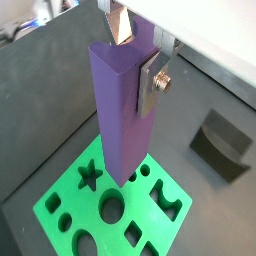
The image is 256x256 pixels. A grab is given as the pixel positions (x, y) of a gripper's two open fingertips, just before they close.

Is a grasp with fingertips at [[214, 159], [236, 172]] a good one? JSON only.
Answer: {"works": false, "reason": "too_narrow"}

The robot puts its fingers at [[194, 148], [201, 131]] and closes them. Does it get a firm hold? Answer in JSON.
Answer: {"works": false, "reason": "off_balance"}

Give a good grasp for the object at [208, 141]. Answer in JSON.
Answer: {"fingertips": [[230, 156], [241, 189]]}

